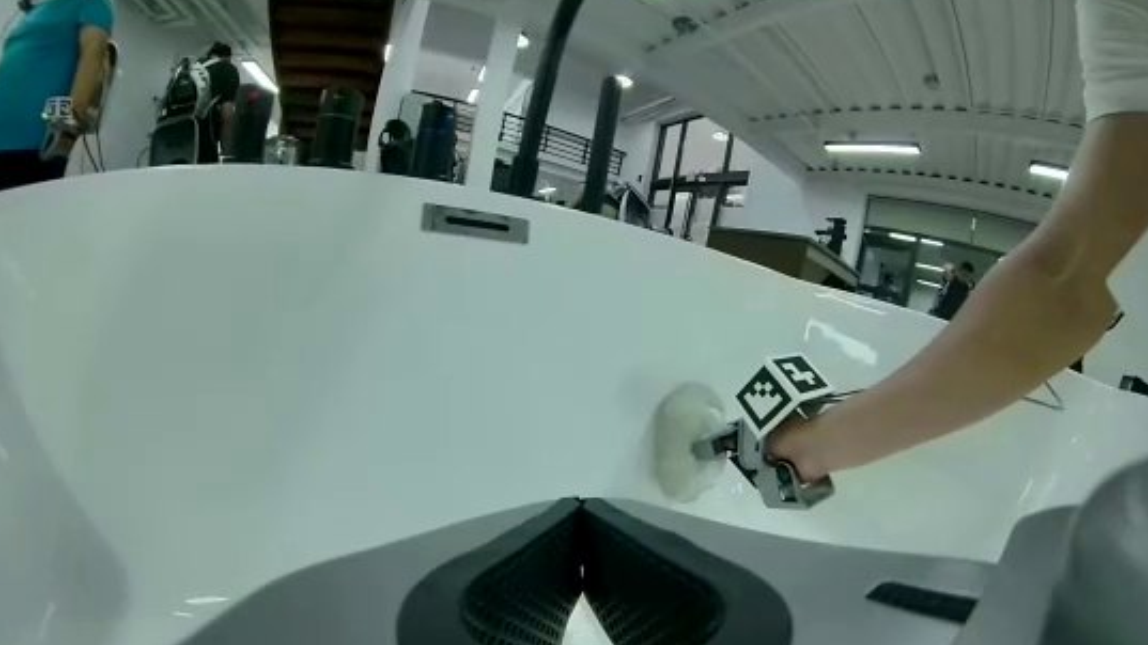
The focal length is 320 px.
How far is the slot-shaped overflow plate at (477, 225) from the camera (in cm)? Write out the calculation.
Real size: about 11.1 cm
Edge pixels: (421, 216), (529, 231)
Apparent size = sqrt((529 - 421)^2 + (231 - 216)^2) = 109 px
Depth = focal length * real size / apparent size = 320 * 11.1 / 109 = 32.6 cm
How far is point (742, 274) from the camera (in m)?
0.51
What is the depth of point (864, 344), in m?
0.54
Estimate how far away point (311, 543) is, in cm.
27.8
